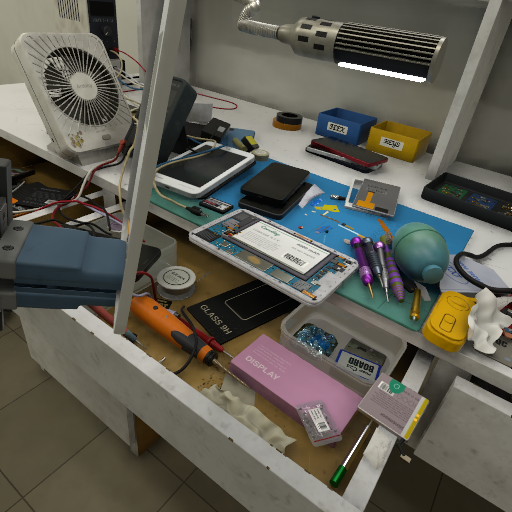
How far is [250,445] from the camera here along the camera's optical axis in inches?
12.02

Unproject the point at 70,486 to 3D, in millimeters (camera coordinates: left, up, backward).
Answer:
(442, -549, -951)

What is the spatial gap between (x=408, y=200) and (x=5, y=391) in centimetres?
118.1

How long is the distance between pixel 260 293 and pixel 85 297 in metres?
0.36

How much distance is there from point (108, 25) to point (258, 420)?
1052 millimetres

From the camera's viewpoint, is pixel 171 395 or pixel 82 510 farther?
pixel 82 510

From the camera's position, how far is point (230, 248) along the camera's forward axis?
1.560 ft

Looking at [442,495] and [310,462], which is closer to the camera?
[310,462]

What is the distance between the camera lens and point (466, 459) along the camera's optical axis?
1.319 feet

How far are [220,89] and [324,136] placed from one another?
45.3 cm

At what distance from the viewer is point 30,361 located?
1.24 m

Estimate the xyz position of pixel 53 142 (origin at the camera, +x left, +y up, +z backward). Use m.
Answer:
(0.324, 0.182, -0.639)

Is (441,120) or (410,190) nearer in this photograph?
(410,190)

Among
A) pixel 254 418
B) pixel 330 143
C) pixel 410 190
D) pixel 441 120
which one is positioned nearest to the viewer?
pixel 254 418

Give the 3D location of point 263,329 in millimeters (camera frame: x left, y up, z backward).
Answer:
(-9, -92, -501)

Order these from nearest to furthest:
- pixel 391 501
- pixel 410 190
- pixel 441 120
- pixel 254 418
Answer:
pixel 254 418
pixel 410 190
pixel 441 120
pixel 391 501

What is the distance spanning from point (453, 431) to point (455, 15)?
81.3 cm

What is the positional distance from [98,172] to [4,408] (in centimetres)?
84.4

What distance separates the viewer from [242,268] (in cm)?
44.8

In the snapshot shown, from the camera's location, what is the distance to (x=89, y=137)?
653mm

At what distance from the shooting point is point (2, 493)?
3.025ft

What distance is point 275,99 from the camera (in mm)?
1128

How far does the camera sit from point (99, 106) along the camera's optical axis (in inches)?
26.93
